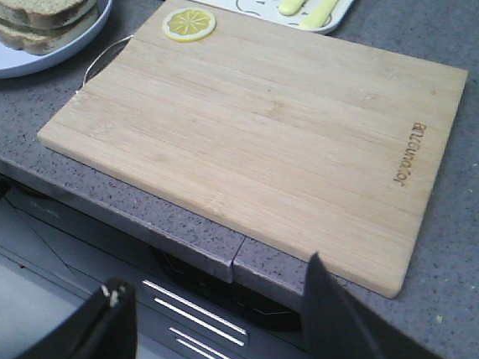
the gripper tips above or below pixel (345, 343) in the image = above
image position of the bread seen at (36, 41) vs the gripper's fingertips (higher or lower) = higher
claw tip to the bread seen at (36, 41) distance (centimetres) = 43
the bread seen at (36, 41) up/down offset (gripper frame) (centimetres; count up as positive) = 6
